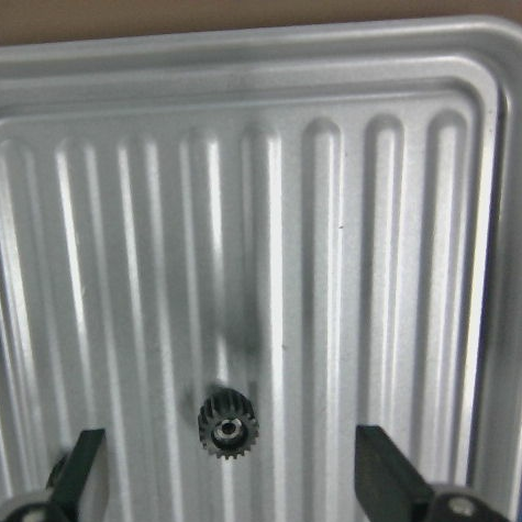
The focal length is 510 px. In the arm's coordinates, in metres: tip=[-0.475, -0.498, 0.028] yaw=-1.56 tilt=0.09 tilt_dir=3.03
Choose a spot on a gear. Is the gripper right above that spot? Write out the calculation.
Gear: pixel (229, 425)
Going straight down, the gripper lands at: (226, 422)
Offset right in the image: about 0.001 m
Offset up in the image: about -0.005 m
Image right, in the arm's axes = (cos(yaw), sin(yaw)) = (cos(-1.56), sin(-1.56)) = (0.011, -1.000)
Image up, in the arm's axes = (-sin(yaw), cos(yaw)) = (1.000, 0.011)
Move = offset right * image right + offset up * image up = 0.001 * (0.011, -1.000) + (-0.005) * (1.000, 0.011) = (-0.005, -0.001) m
New position = tip + move = (-0.475, -0.498) + (-0.005, -0.001) = (-0.480, -0.499) m
Length of the move = sqrt((-0.005)^2 + (-0.001)^2) = 0.005 m
Lined up (within 0.02 m)? 0.005 < 0.02, so yes
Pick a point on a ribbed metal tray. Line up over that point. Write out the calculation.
Ribbed metal tray: pixel (285, 214)
Going straight down, the gripper lands at: (226, 422)
Offset right in the image: about 0.021 m
Offset up in the image: about 0.072 m
Image right, in the arm's axes = (cos(yaw), sin(yaw)) = (cos(-1.56), sin(-1.56)) = (0.011, -1.000)
Image up, in the arm's axes = (-sin(yaw), cos(yaw)) = (1.000, 0.011)
Move = offset right * image right + offset up * image up = 0.021 * (0.011, -1.000) + 0.072 * (1.000, 0.011) = (0.072, -0.020) m
New position = tip + move = (-0.475, -0.498) + (0.072, -0.020) = (-0.403, -0.518) m
Length of the move = sqrt(0.072^2 + (-0.020)^2) = 0.075 m
Lined up already (within 0.02 m)? 0.075 >= 0.02, so no
